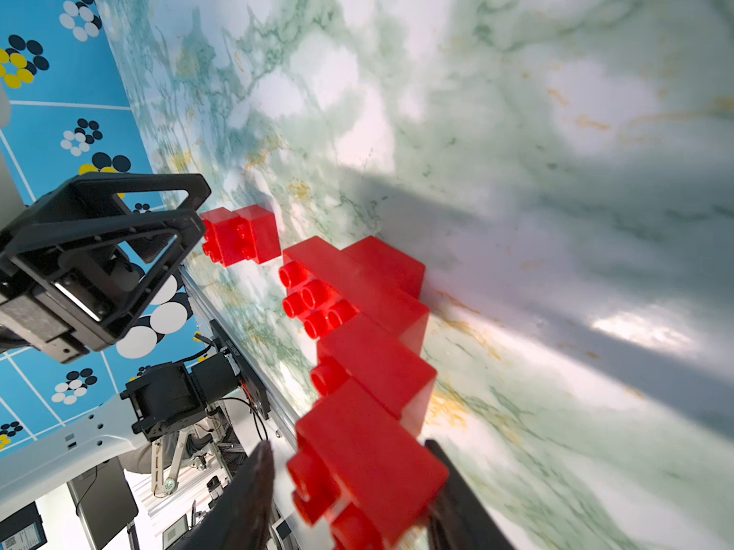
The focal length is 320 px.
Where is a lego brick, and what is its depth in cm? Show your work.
Position in the image: (369, 479)
Endpoints: (306, 521), (403, 429)
Apparent size = √((403 - 306)² + (521 - 429)²) = 134 px
Physical size ≈ 3.0 cm
Distance = focal length × physical size / apparent size = 320 × 3.0 / 134 = 7.2 cm
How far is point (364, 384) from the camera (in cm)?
8.4
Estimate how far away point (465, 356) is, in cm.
12.6
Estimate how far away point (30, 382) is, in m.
0.601
